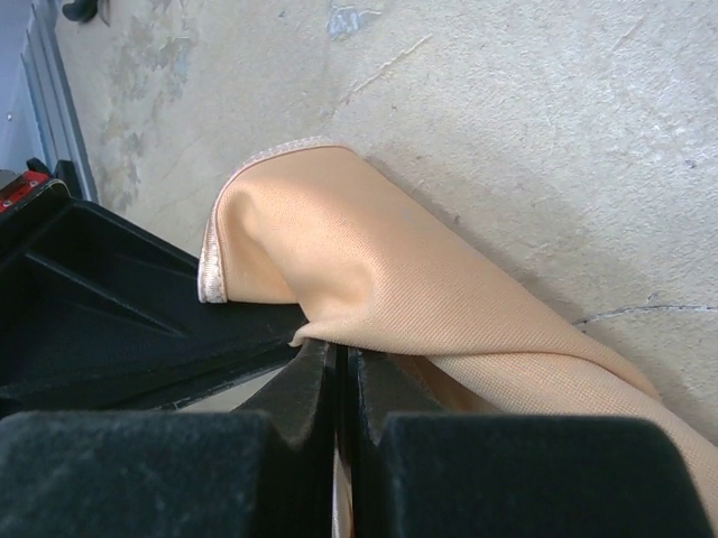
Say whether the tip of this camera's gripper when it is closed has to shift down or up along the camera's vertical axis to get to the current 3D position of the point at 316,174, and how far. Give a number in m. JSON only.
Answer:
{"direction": "up", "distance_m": 0.045}

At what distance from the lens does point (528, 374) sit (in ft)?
0.356

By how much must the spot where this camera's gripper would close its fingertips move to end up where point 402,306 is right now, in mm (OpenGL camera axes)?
(15, 9, 35)

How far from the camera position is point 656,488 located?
0.031 m

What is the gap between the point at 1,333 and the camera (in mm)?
124

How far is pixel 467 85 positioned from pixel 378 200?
50 mm

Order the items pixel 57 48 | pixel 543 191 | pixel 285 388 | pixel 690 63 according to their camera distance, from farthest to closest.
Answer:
pixel 57 48 → pixel 543 191 → pixel 690 63 → pixel 285 388

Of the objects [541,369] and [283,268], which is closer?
[541,369]

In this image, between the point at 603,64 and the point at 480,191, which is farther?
the point at 480,191

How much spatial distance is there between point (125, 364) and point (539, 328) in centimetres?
10.1

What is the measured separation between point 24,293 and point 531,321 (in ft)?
0.433

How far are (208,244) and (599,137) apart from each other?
10.9 centimetres

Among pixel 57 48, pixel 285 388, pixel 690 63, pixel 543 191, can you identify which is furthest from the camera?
pixel 57 48

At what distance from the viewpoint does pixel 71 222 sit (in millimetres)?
142

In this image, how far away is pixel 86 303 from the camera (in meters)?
0.134

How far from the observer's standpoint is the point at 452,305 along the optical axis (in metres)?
0.114

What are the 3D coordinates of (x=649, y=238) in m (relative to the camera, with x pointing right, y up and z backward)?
(0.070, 0.007, -0.118)

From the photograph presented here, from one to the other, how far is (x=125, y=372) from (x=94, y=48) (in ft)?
1.180

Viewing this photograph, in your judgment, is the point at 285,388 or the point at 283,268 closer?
the point at 285,388

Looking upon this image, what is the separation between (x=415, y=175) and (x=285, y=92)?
0.083 meters

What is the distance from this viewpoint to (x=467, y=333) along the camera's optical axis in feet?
0.367

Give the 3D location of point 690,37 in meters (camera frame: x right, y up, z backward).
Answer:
(0.075, 0.053, -0.112)

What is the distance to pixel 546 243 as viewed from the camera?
0.135 meters

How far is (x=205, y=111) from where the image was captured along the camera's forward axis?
0.855 feet

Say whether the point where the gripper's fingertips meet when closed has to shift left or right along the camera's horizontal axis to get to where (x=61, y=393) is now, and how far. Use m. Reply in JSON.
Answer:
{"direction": "left", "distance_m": 0.065}

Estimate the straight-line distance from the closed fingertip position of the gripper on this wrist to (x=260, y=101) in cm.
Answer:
13.0

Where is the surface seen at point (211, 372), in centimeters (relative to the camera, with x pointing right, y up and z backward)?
(-4.1, -2.9, -13.5)
